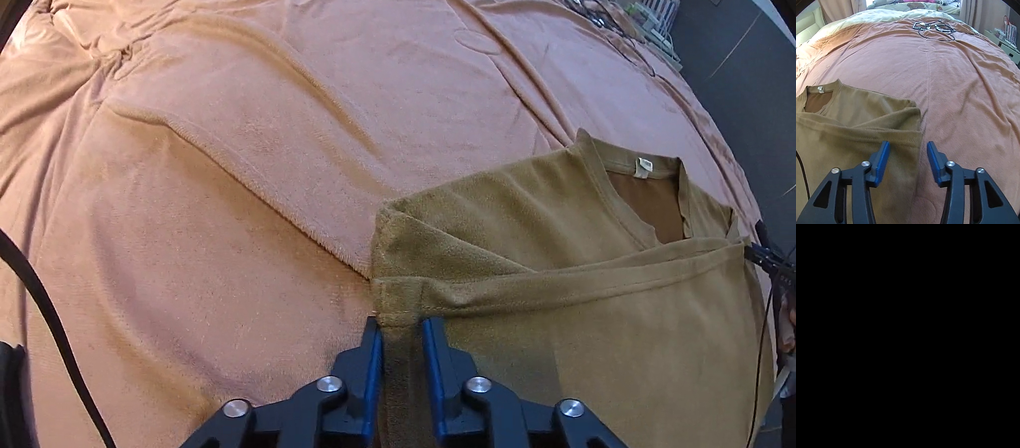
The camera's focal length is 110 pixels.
Q: What's the distance from my viewpoint to the spot at pixel [871, 62], in cm?
A: 28.5
Q: Could you estimate how far the blanket @ [961, 103] is from the camera, in cm?
A: 20.3
Q: Tell me the distance from the camera to the spot at pixel [867, 207]. Give it in cm.
A: 4.0
Q: i need the depth for the spot at pixel [899, 140]
Give it in cm.
A: 13.3
